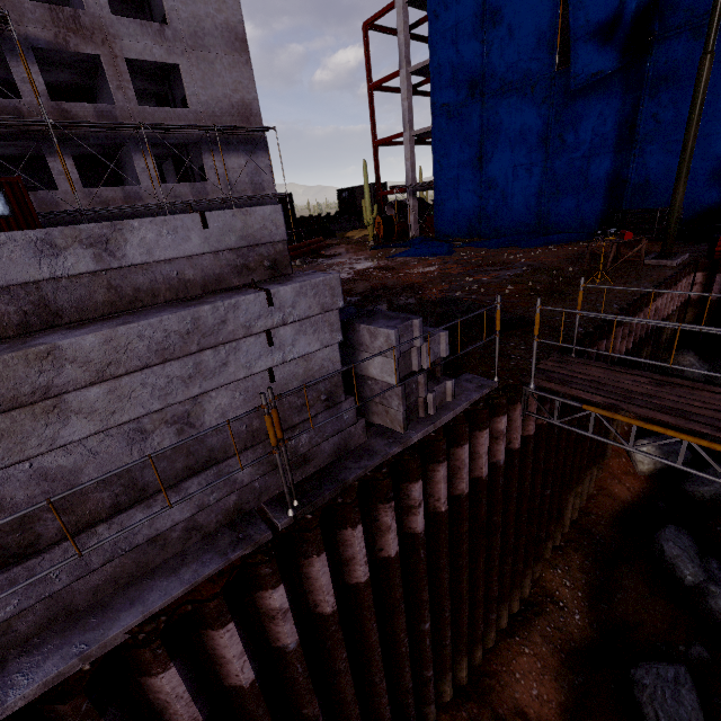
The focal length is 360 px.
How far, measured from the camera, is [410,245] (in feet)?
78.5

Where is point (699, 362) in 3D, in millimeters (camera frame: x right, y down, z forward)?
(11056, 55, 11773)

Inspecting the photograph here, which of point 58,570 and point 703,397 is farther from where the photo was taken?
point 703,397

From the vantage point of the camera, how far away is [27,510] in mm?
2330

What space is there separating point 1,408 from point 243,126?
25.5m

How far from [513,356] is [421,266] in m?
11.7

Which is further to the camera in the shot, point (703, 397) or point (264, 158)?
point (264, 158)

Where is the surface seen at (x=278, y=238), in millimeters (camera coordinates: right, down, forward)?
(-911, -1363, 4020)

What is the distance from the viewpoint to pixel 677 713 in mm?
6184

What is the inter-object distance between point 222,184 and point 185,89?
5309mm

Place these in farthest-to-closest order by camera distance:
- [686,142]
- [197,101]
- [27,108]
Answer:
[197,101], [27,108], [686,142]

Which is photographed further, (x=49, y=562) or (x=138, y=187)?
(x=138, y=187)

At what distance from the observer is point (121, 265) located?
10.4 feet

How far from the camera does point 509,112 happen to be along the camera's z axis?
20.3m

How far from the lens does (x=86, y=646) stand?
2.77 m

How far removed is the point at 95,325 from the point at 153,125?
74.9 feet

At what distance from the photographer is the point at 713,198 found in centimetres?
1538

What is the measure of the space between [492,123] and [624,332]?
1826 centimetres

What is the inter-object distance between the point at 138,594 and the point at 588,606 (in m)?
9.75

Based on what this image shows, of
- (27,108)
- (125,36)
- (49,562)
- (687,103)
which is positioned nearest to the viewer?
(49,562)

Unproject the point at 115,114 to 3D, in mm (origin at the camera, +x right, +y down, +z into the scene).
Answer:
(-13498, -13560, 19859)

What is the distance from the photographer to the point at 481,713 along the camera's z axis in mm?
6996

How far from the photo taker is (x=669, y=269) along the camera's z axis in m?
11.4
